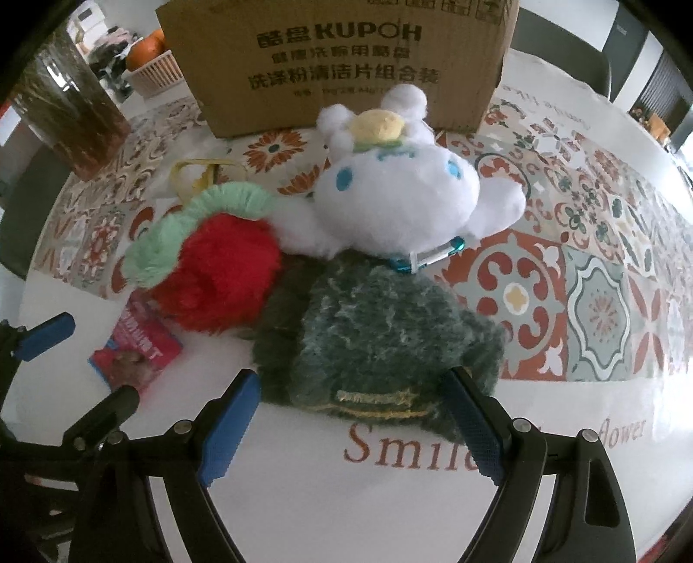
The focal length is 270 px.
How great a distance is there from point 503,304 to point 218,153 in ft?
0.835

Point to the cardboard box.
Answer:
(342, 60)

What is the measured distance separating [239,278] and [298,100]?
148 millimetres

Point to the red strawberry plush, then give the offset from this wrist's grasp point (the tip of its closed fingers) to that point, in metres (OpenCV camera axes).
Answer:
(216, 279), offset (-0.059, -0.045, -0.024)

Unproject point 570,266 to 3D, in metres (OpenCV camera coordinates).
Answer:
(0.162, -0.023, 0.146)

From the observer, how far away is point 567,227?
0.155m

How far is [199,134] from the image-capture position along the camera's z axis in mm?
207

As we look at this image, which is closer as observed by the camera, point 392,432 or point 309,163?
point 392,432

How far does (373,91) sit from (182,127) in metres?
0.228

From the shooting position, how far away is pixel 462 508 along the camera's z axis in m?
0.112

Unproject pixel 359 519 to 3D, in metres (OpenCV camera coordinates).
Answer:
(0.005, 0.127, 0.115)

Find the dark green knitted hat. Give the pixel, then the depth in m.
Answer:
(372, 333), 0.113 m

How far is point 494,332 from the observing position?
114 millimetres

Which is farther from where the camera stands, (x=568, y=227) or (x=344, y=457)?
(x=568, y=227)

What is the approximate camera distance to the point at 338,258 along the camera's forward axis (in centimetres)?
13.1

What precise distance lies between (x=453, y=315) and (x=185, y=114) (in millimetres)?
361

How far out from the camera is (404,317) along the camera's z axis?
0.379ft

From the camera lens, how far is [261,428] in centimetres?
13.2

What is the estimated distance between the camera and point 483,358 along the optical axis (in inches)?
4.26

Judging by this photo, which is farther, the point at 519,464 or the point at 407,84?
the point at 407,84
